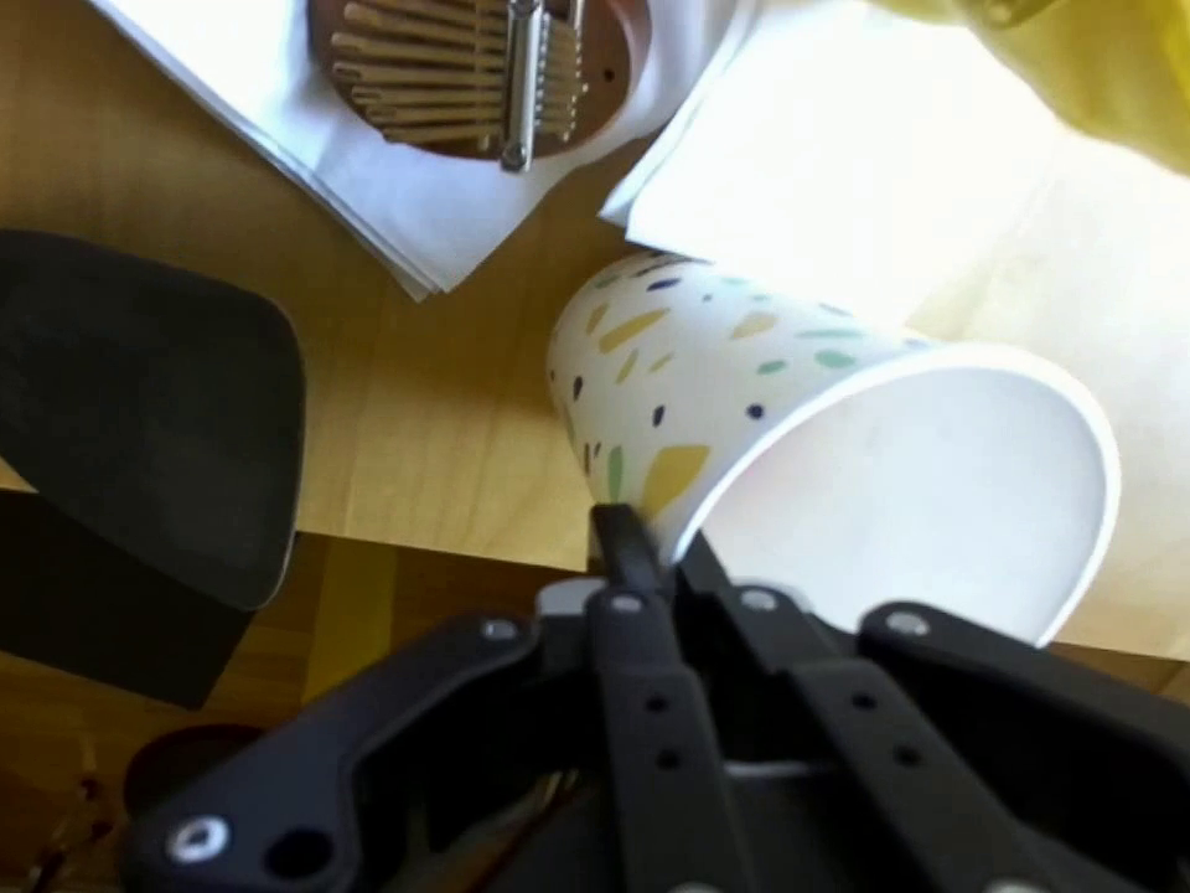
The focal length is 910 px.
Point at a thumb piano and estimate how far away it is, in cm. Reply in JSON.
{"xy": [415, 87], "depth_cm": 19.4}
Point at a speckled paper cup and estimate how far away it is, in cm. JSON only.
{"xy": [643, 360], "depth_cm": 19.0}
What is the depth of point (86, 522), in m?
0.255
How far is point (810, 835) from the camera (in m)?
0.087
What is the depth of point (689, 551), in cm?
14.8
